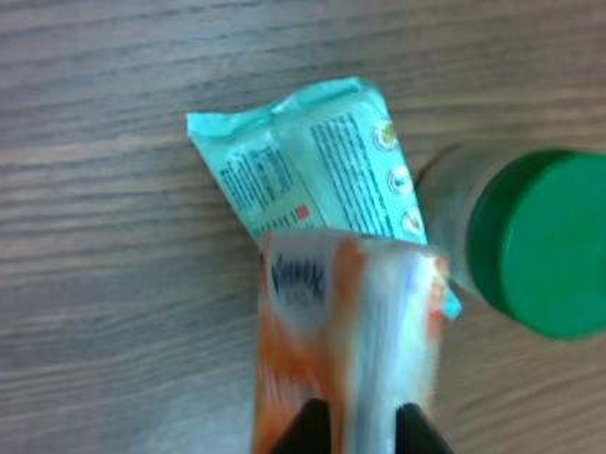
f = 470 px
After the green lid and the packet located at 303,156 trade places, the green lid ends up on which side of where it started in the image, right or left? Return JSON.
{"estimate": "left"}

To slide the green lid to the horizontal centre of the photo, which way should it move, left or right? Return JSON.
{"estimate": "left"}

